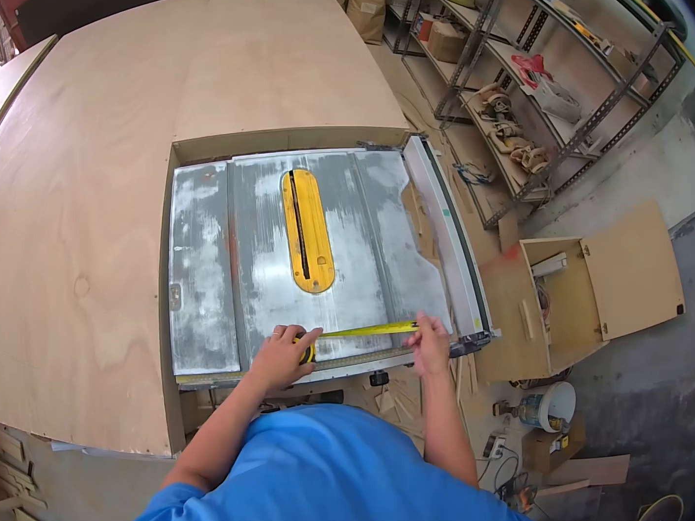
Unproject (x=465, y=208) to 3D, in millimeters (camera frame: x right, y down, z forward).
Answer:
(838, -360, 1987)

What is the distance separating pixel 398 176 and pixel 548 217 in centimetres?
148.9

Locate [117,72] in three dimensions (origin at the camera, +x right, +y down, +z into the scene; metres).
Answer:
(-1.012, -0.890, 0.873)

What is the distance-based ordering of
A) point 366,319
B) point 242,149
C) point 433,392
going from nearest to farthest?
point 433,392
point 366,319
point 242,149

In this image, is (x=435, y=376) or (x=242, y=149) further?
(x=242, y=149)

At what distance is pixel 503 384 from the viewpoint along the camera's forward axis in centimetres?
156.1

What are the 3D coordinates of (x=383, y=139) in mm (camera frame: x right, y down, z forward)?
(128, -395, 936)

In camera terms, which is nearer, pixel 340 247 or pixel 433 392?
pixel 433 392

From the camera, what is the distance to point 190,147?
2.571ft

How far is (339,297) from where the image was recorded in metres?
0.68

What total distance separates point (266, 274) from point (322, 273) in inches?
5.02

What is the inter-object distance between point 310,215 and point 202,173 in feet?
1.05

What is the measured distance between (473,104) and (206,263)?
1914mm

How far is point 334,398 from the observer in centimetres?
133.9

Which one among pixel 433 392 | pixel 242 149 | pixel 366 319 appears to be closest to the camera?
pixel 433 392

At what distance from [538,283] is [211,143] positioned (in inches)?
77.99

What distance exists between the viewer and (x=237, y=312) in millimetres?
630

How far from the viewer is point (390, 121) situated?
0.92 m

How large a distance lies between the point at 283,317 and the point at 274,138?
1.824 feet

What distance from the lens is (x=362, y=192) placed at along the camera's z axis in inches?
31.53

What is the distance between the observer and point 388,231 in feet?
2.53

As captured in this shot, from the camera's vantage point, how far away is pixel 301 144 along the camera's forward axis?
35.66 inches

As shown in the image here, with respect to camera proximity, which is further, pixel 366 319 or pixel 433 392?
pixel 366 319
